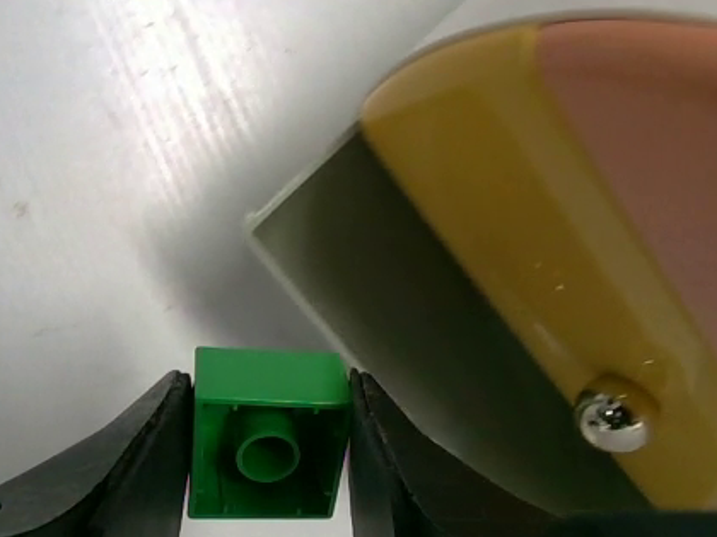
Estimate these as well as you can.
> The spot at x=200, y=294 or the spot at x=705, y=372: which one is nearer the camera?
the spot at x=705, y=372
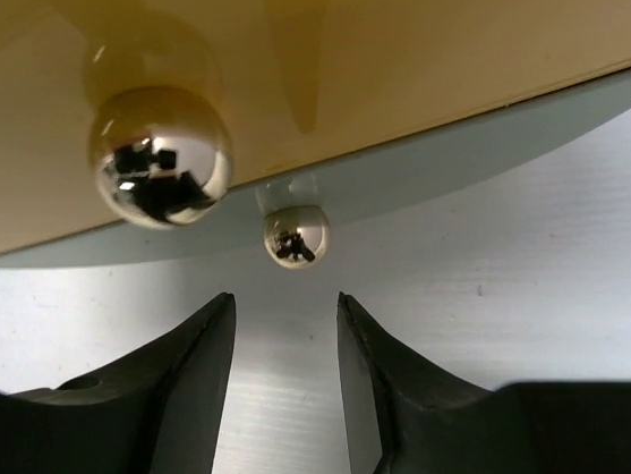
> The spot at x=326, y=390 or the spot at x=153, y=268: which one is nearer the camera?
the spot at x=326, y=390
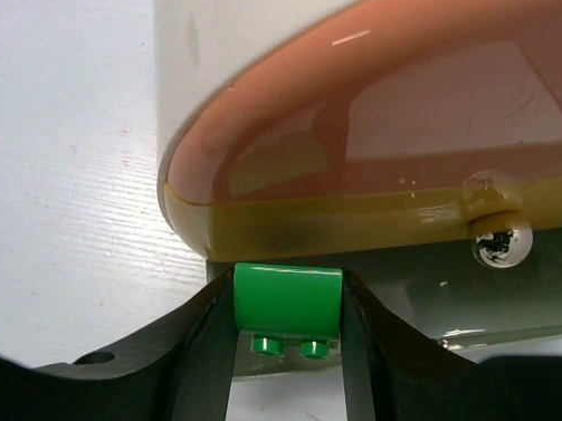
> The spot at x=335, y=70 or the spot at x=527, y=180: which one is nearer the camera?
the spot at x=335, y=70
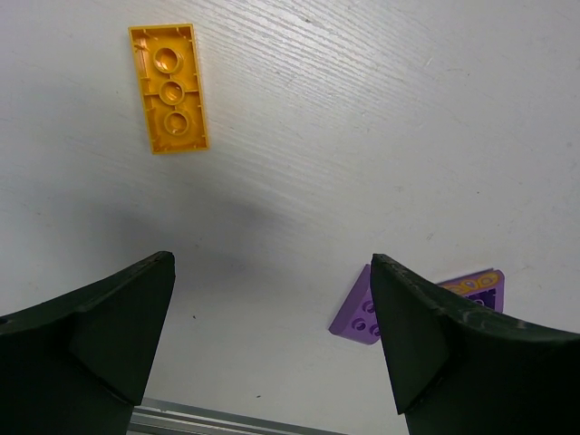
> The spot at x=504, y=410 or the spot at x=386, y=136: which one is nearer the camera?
the spot at x=504, y=410
